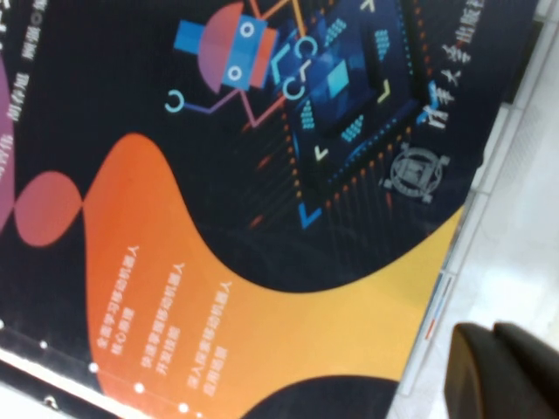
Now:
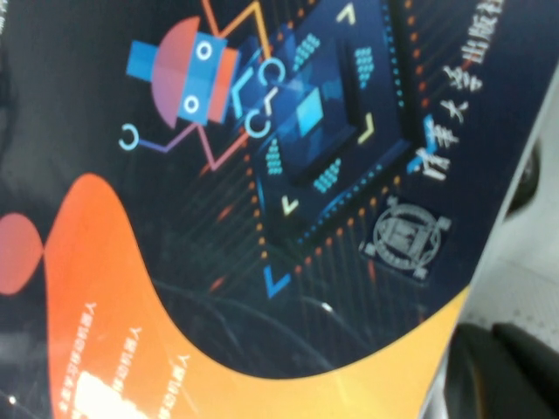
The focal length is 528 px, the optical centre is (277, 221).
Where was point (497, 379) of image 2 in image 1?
on the gripper
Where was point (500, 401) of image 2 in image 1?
on the gripper
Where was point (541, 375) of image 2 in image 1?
on the gripper
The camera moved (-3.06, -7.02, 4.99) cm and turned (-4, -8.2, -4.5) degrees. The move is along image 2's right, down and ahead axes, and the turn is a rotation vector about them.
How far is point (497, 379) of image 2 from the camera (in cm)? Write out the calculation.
In image 1: it moves with the camera, so can't triangulate
Depth ~ 9.0 cm
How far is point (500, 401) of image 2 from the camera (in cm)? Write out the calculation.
In image 1: it moves with the camera, so can't triangulate
Depth ~ 8.3 cm
